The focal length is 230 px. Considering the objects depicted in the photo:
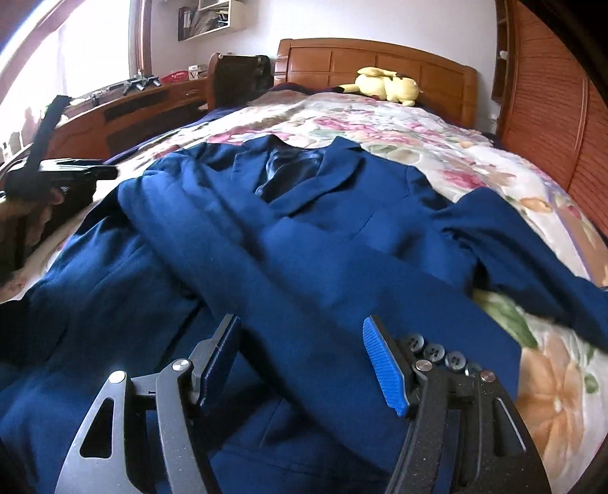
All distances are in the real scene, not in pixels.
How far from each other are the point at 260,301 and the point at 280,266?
37 mm

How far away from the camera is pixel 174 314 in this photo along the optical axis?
5.59 inches

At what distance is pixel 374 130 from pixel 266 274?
26.07 inches

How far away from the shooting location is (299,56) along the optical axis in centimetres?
120.3

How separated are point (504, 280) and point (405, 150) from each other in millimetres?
400

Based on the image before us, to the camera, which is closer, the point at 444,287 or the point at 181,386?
the point at 181,386

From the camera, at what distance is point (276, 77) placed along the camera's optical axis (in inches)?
52.12

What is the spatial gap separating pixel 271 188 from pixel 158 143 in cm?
58.8

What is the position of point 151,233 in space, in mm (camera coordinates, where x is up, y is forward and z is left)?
(21, 187, 144)

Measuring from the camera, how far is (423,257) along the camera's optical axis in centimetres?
17.1

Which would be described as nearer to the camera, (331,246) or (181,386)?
(181,386)

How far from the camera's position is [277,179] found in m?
0.281

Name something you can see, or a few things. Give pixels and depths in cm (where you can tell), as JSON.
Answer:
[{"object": "dark blue suit jacket", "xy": [312, 227], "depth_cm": 19.9}, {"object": "slatted wooden wardrobe", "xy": [554, 125]}]

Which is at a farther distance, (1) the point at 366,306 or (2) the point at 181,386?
(1) the point at 366,306

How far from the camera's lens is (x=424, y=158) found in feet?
1.372

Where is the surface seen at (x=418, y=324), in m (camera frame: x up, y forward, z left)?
(-0.042, 0.128, -0.071)

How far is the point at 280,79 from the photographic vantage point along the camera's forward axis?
1325 millimetres

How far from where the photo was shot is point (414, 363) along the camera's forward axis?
0.243 ft
